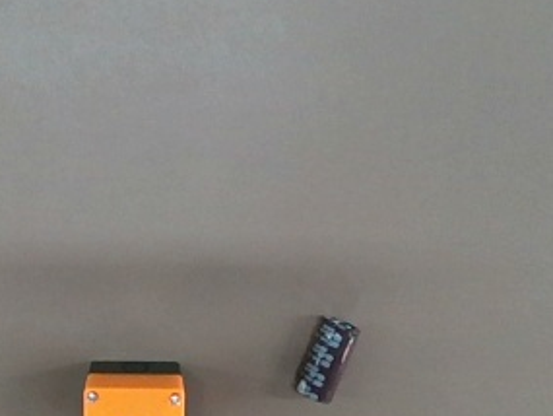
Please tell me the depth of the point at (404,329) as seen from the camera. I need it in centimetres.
About 61 centimetres.
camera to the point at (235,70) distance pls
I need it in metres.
0.56 metres from the camera.
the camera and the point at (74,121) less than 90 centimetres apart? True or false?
True
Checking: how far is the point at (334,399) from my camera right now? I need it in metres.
Around 0.61 metres.
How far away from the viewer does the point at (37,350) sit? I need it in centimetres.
It's roughly 56 centimetres from the lens.
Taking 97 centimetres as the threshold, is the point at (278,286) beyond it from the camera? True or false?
False
